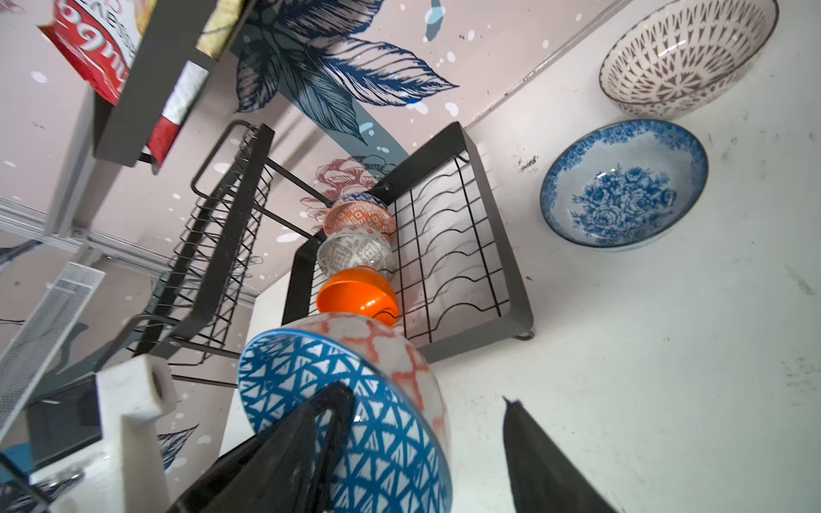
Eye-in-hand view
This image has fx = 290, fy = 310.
Which horizontal side of the robot's hand does the white lattice bowl at 691,48 occupy in the photo?
right

Is the blue floral bowl at 622,184 left of the robot's gripper in this frame?
No.

To move away from the white lattice bowl at 691,48, should the gripper go up or down in the image?
down

left or right: which way does the blue floral bowl at 622,184 go to reach the plain orange bowl at 349,294?
left

Toward the plain orange bowl at 349,294 in the image: is the blue floral bowl at 622,184 moved up or down?
down

